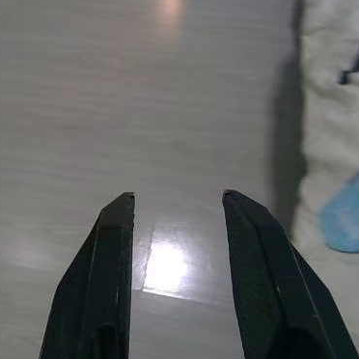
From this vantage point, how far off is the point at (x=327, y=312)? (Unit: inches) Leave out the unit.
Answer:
3.0
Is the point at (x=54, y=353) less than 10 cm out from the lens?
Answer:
yes
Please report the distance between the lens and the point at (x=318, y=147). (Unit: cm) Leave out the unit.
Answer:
43.8
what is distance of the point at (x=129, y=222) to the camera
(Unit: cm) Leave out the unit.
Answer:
9.3
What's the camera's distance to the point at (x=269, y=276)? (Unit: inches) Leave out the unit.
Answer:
3.1
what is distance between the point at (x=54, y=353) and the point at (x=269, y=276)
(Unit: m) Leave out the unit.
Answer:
0.042
